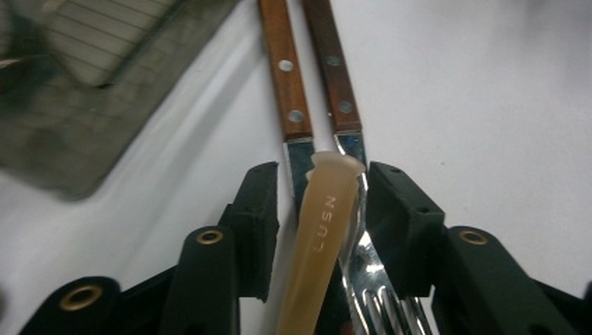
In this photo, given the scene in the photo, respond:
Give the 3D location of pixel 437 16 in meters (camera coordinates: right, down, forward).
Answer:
(0.082, -0.088, 0.175)

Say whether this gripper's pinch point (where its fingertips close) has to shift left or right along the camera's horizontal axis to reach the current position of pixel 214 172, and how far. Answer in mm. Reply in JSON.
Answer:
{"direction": "left", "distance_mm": 45}

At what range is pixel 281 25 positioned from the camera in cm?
15.2

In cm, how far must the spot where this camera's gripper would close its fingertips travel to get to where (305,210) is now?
2.5

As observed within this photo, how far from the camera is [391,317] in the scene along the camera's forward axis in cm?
10.9

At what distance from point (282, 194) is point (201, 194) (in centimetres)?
3.4

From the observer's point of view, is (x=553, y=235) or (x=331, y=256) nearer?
(x=331, y=256)

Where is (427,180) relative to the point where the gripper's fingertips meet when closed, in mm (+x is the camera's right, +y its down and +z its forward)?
(48, -2, 20)

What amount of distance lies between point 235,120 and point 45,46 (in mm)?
72

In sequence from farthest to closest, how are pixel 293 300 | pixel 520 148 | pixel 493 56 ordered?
pixel 493 56 > pixel 520 148 > pixel 293 300

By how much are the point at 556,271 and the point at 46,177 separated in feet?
0.63

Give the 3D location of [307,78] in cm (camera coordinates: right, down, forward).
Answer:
(0.6, -4.5, 15.2)

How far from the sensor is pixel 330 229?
0.285 feet

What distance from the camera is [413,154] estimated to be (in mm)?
138

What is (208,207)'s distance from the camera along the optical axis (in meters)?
0.12

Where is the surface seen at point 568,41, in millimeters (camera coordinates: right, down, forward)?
(155, -72, 171)

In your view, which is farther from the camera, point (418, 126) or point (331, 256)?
point (418, 126)

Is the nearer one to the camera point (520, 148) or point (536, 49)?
point (520, 148)

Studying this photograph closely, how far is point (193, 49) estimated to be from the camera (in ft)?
0.48

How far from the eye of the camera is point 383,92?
0.15 meters

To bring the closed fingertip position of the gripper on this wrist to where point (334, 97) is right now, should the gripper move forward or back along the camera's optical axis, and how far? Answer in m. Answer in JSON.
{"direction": "forward", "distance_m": 0.023}

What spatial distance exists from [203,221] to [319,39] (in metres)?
0.10

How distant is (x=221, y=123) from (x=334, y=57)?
62 mm

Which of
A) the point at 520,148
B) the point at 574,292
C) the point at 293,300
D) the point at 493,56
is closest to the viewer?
the point at 293,300

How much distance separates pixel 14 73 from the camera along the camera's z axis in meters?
0.08

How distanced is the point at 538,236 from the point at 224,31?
17.6 centimetres

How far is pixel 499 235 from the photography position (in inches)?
4.91
